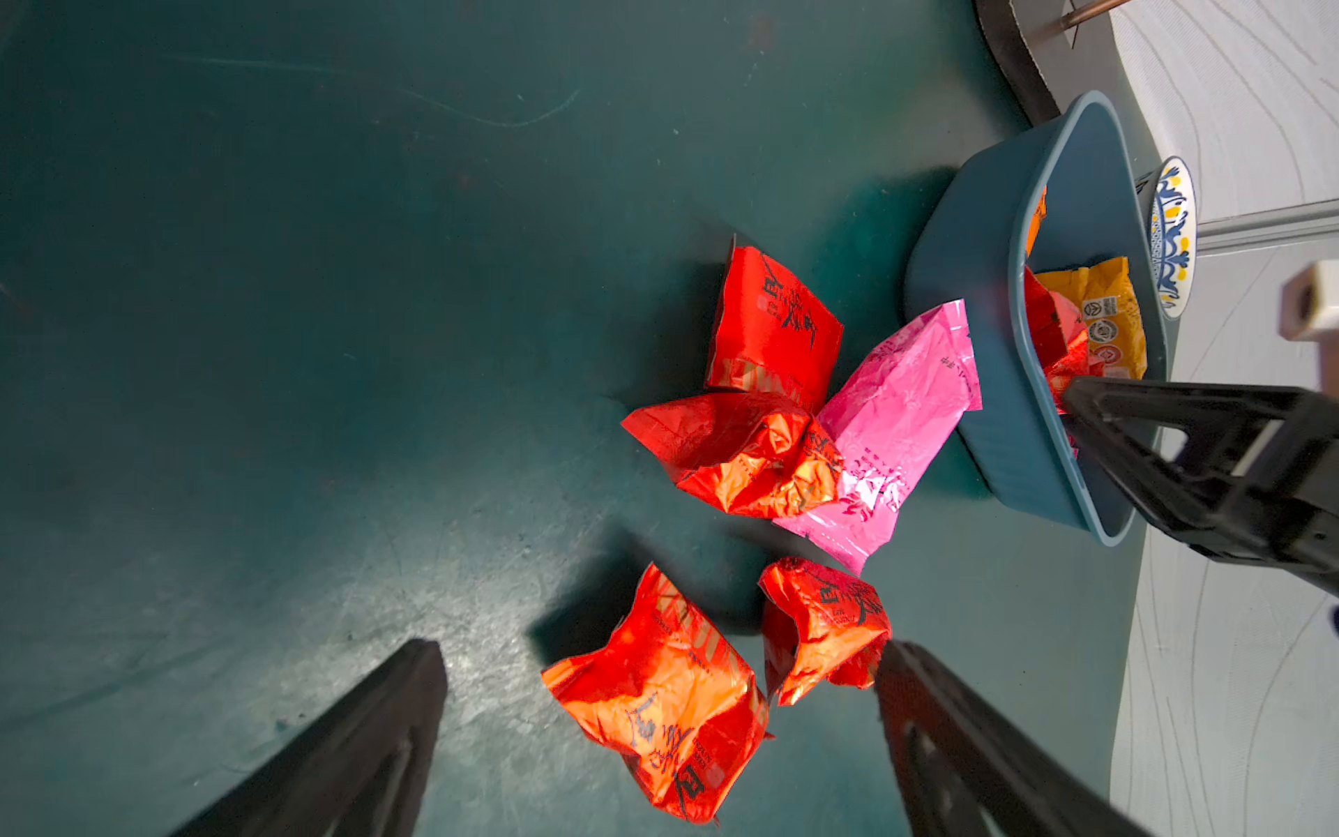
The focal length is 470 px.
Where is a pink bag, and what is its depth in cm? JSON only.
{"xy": [890, 420], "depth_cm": 20.1}
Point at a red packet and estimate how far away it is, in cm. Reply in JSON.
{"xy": [662, 695], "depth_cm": 16.4}
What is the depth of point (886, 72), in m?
0.255
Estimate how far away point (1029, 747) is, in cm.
6.5
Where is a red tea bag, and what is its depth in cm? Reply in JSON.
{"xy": [825, 620], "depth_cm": 18.3}
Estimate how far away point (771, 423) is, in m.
0.157
